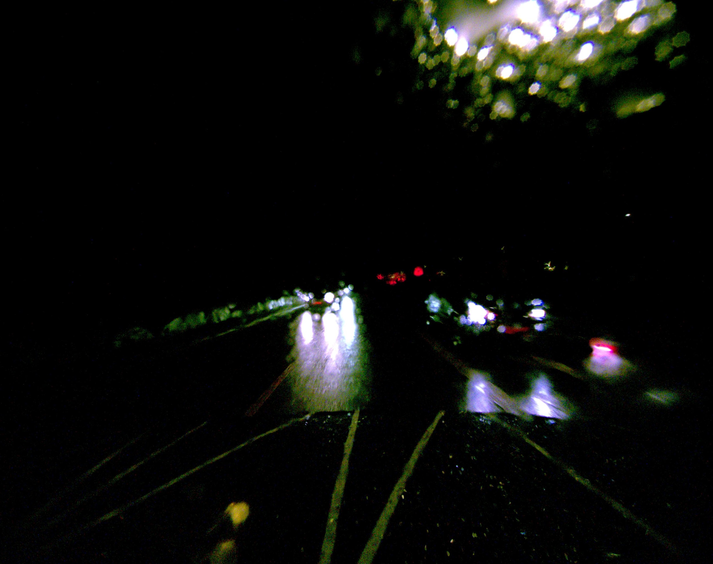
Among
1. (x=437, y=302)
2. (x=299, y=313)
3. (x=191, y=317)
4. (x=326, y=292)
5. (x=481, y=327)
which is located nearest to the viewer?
(x=481, y=327)

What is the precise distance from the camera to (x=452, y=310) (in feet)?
19.9

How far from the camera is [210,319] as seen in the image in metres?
9.57

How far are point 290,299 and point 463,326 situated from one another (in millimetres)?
15872

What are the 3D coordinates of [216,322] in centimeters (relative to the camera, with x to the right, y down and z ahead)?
(-554, 148, 983)

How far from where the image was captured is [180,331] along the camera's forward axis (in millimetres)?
7869

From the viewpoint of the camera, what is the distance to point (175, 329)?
767 cm

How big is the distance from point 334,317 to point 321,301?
2805mm

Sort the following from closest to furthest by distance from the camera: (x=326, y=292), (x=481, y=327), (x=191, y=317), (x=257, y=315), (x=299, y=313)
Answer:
(x=481, y=327), (x=191, y=317), (x=257, y=315), (x=299, y=313), (x=326, y=292)

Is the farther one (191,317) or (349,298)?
(349,298)

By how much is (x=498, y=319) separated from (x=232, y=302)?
10393 millimetres

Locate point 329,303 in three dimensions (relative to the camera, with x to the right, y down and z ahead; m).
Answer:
(-1.72, 1.13, 15.33)

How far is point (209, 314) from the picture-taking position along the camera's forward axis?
948 cm

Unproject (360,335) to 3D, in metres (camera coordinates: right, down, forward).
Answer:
(0.08, 1.65, 8.17)

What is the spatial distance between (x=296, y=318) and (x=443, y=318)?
813 centimetres

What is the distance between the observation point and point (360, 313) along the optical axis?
546 inches

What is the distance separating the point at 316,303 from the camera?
1508cm

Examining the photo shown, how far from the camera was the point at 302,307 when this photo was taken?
18.5 meters

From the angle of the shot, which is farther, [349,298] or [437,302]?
[349,298]

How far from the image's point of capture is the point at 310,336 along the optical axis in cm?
814

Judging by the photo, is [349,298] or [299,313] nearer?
[299,313]

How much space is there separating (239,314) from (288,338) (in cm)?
469

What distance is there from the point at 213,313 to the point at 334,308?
7.52 meters
